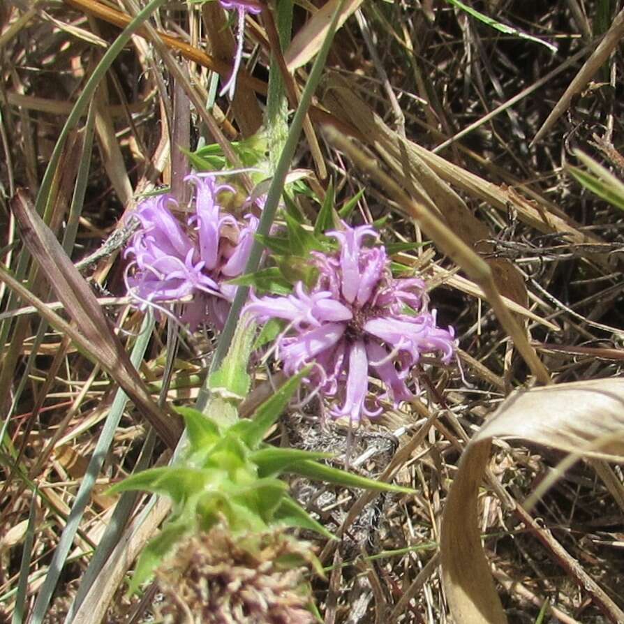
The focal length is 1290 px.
Of the dry grass blade at [88, 315] and the green leaf at [342, 478], the camera is closer to the green leaf.
Of the surface at [416, 463] and the surface at [321, 387], the camera is closer to the surface at [321, 387].
Of the pointed green bract at [163, 482] and the surface at [251, 341], the camera is closer to the pointed green bract at [163, 482].
The dry grass blade at [88, 315] lies at a distance from the pointed green bract at [163, 482] of about 6 cm.
The camera is separated from the flower petal at [355, 383] by 19 cm.
The camera sees the surface at [352, 278] at a depth of 19 cm.
A straight line from the flower petal at [355, 383] to the green leaf at [342, 478] would be 2 cm long.
distance from the surface at [321, 387] to the surface at [416, 463] is roughly 6 cm
